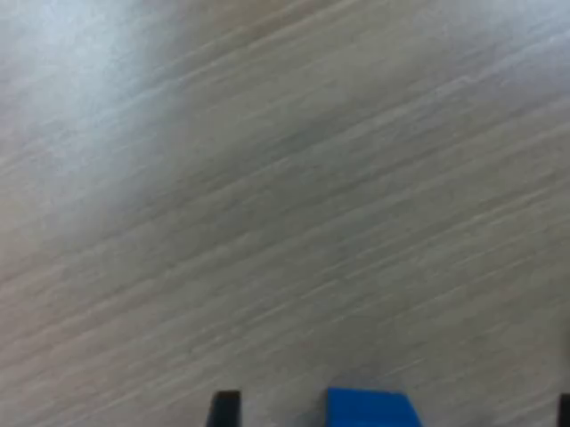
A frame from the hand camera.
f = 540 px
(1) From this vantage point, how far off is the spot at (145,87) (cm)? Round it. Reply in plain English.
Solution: From the viewpoint of this photo, the spot at (145,87) is 17 cm away.
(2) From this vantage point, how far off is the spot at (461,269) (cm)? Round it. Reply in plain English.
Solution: From the viewpoint of this photo, the spot at (461,269) is 17 cm away.
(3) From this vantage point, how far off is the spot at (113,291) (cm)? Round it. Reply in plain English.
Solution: From the viewpoint of this photo, the spot at (113,291) is 17 cm away.
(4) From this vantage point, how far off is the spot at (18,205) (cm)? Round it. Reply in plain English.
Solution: From the viewpoint of this photo, the spot at (18,205) is 17 cm away.
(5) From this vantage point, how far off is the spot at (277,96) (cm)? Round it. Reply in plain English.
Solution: From the viewpoint of this photo, the spot at (277,96) is 17 cm away.
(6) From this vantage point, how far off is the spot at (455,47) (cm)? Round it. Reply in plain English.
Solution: From the viewpoint of this photo, the spot at (455,47) is 17 cm away.
